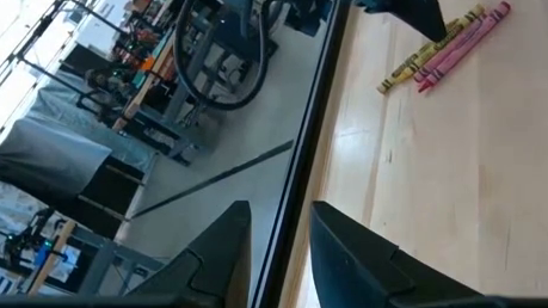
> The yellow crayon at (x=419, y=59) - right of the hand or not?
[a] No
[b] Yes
b
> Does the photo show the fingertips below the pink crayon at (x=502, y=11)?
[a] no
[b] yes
b
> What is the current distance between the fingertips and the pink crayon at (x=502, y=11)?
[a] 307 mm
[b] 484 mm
a
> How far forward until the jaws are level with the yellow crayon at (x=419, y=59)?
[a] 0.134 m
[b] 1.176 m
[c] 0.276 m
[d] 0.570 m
c
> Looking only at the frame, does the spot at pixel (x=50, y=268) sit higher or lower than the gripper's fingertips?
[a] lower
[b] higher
a
